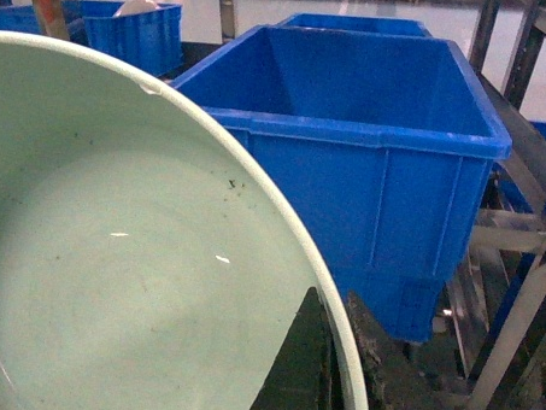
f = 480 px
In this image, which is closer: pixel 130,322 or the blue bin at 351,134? pixel 130,322
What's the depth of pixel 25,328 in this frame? 125 mm
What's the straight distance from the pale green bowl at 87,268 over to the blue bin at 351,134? 348 mm
